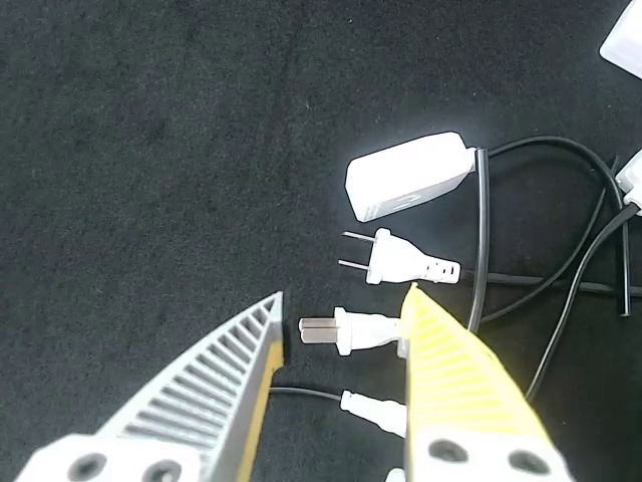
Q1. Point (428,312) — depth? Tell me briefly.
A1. Approximately 11.9 centimetres.

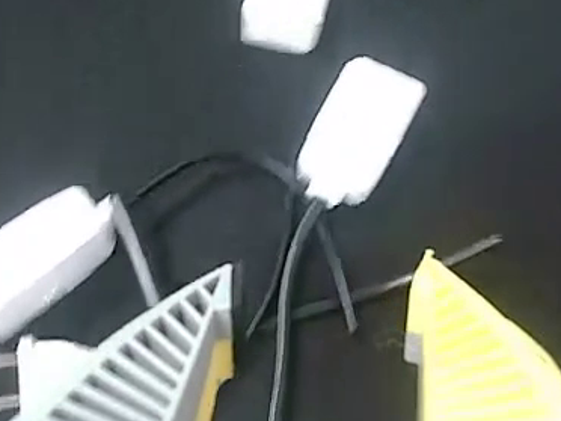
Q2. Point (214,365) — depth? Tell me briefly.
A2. Approximately 11.6 centimetres.

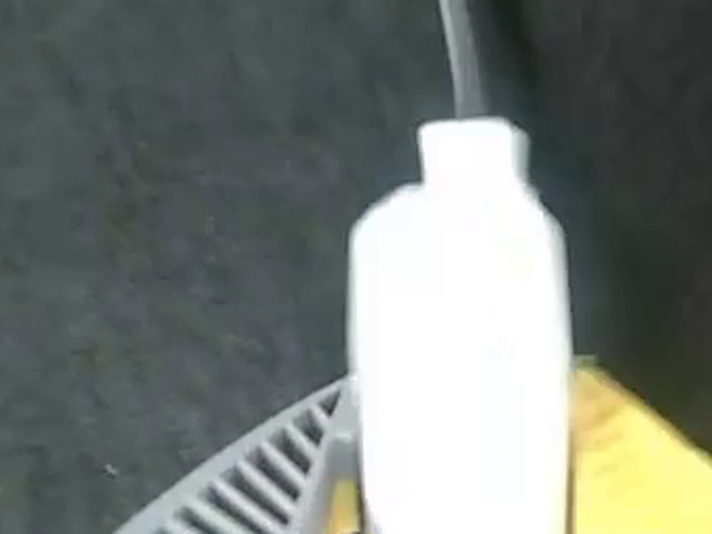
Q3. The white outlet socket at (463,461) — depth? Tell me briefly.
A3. Approximately 10.0 centimetres.

